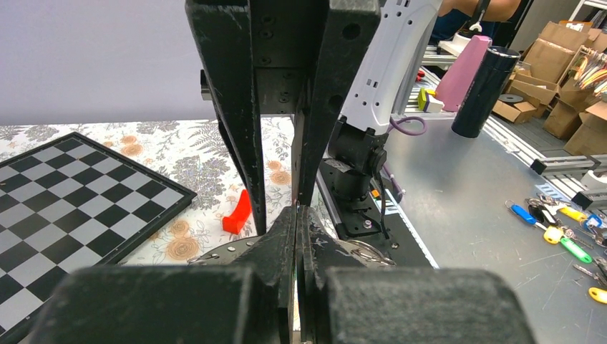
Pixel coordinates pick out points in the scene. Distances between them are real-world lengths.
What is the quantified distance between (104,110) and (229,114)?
706 millimetres

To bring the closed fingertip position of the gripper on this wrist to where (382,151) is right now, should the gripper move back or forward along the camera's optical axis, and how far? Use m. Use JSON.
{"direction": "forward", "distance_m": 0.306}

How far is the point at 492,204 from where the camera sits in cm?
59.0

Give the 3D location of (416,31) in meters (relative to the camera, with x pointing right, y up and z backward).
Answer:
(0.142, 0.183, -0.391)

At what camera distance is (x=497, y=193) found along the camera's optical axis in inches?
24.34

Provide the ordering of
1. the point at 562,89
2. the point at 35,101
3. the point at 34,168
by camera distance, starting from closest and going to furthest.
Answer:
the point at 34,168 < the point at 35,101 < the point at 562,89

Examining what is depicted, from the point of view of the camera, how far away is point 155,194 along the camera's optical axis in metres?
0.495

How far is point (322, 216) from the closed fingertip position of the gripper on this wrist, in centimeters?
38.2

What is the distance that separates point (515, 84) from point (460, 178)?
3.078 m

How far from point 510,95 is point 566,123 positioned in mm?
534

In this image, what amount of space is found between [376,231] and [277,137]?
0.318 m

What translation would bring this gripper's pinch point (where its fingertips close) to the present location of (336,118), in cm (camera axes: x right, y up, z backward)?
(1.7, 4.5, 0.5)

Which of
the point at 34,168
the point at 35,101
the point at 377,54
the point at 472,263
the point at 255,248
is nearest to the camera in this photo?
the point at 255,248

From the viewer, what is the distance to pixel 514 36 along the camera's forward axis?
3.827 metres

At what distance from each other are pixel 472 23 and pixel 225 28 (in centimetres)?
144.2

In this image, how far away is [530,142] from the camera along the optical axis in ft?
8.386

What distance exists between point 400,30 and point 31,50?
0.676m

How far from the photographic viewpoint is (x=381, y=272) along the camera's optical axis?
0.108 feet

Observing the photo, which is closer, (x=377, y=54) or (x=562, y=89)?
(x=377, y=54)

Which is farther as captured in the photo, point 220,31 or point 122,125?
point 122,125

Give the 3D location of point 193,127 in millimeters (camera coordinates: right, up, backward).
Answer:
(-252, 107, -694)

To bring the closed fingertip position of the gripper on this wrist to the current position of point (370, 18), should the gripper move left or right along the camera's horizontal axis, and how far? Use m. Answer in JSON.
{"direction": "right", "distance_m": 0.026}

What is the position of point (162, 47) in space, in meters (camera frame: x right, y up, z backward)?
(-0.297, 0.265, -0.634)

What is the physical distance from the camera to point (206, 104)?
2.412 ft

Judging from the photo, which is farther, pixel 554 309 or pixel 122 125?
pixel 122 125

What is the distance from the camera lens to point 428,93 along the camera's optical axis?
35.56 inches

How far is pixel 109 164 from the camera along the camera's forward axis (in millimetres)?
538
